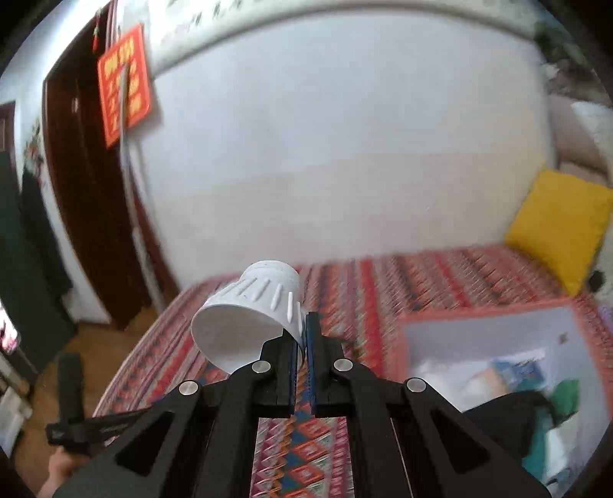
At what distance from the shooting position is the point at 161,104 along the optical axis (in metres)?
0.622

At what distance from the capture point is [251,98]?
61.3 cm

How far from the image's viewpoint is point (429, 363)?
378 millimetres

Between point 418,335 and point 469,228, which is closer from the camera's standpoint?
point 418,335

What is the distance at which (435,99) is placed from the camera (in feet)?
1.878

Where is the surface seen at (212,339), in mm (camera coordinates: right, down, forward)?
(-41, 29, 105)

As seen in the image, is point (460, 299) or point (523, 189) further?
point (523, 189)

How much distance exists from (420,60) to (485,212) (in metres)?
0.459

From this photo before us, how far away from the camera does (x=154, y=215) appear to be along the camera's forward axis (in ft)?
2.593

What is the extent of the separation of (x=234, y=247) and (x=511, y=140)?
2.900 feet

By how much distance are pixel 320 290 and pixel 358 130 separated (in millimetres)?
408

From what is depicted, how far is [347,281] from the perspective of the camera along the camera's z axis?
66.6 centimetres

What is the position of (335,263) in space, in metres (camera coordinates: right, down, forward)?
(0.058, -0.012, 0.761)

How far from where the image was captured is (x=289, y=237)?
78.5 centimetres

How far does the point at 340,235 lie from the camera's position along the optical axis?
30.27 inches

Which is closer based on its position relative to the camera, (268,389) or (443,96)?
(268,389)

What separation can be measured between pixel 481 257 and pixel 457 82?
0.470 metres

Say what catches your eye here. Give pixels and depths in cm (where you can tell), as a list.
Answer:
- salmon-edged container [494, 310]
- patterned bed [422, 276]: 62.0 cm
- white cup [249, 314]
